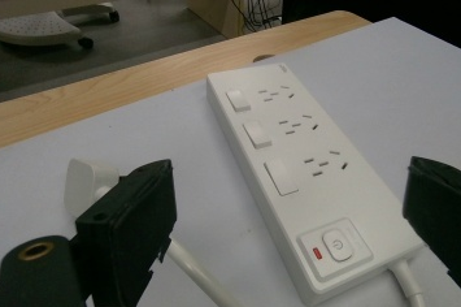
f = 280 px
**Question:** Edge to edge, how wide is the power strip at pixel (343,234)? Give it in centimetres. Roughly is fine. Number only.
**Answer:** 9

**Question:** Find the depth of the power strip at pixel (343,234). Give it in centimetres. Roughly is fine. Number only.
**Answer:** 17

